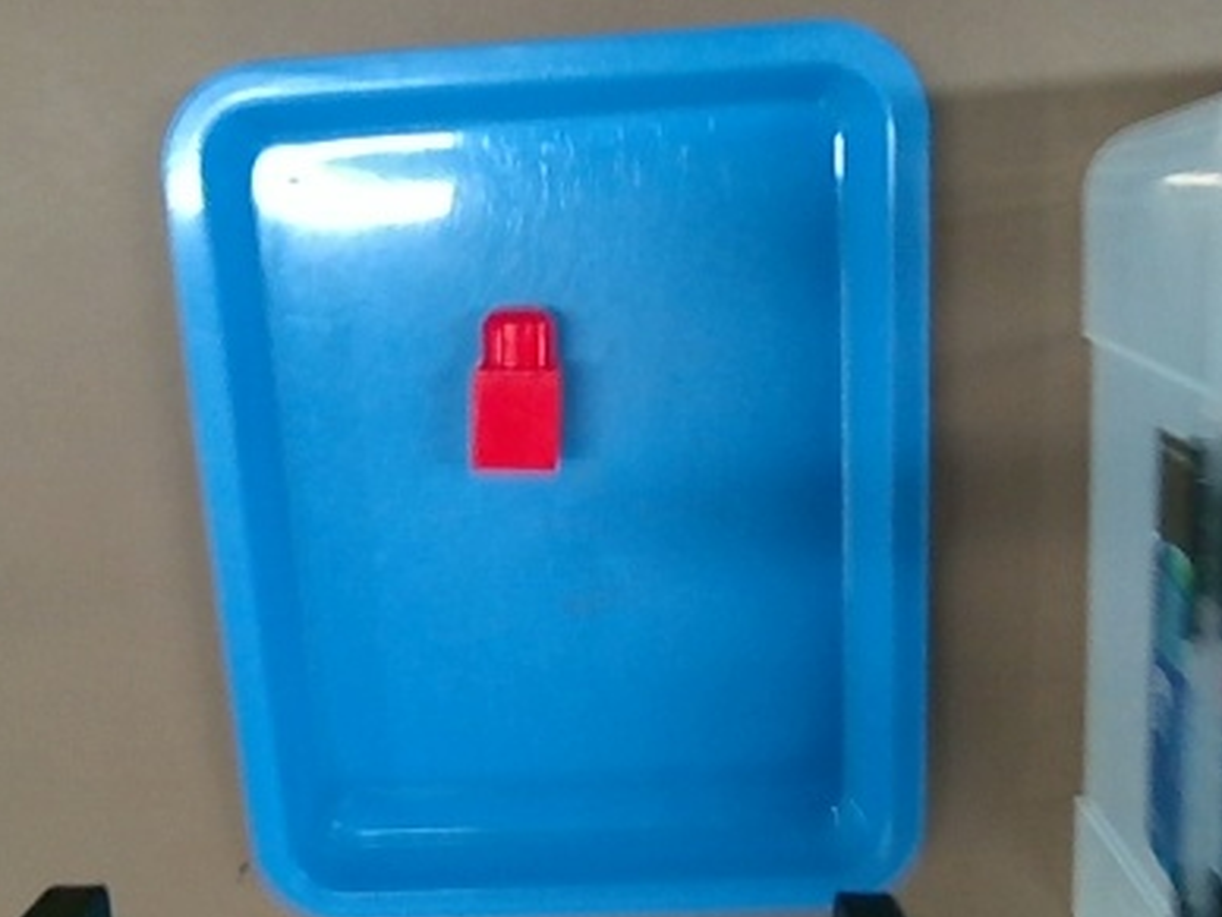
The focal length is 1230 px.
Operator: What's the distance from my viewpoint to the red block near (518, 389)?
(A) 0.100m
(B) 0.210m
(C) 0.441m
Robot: (C) 0.441m
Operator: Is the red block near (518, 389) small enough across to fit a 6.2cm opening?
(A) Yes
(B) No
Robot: (A) Yes
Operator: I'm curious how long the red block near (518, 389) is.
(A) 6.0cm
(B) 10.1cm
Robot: (A) 6.0cm
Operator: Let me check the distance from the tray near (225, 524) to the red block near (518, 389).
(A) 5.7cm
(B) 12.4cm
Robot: (B) 12.4cm
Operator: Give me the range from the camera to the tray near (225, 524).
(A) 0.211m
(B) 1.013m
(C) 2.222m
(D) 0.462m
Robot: (D) 0.462m
